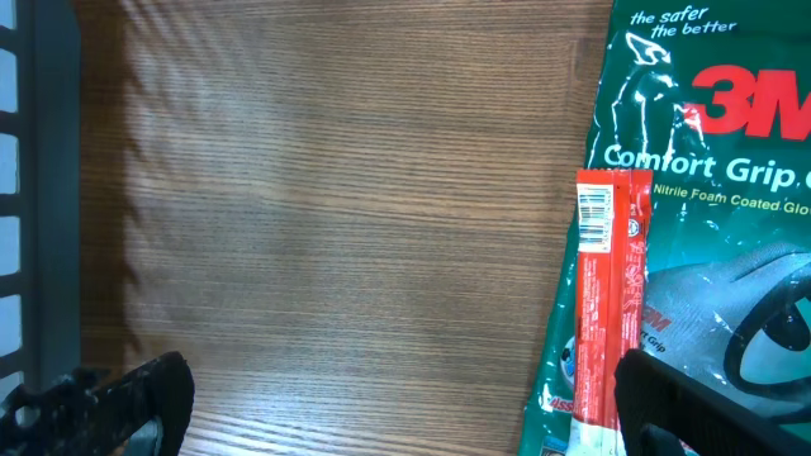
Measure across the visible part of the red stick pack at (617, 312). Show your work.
Physical size ≈ 2.8 cm
Opposite edges: (576, 311), (640, 314)
Size in the image = √((640 − 576)² + (314 − 311)²) = 64 px
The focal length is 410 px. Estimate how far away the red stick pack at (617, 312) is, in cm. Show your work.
Depth = focal length × physical size / size in the image = 410 × 2.8 / 64 = 17.9 cm
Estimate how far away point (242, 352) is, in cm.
23.2
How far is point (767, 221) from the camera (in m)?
0.173
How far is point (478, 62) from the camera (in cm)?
21.1
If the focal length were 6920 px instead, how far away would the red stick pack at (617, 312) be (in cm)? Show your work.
Depth = focal length × physical size / size in the image = 6920 × 2.8 / 64 = 302.8 cm
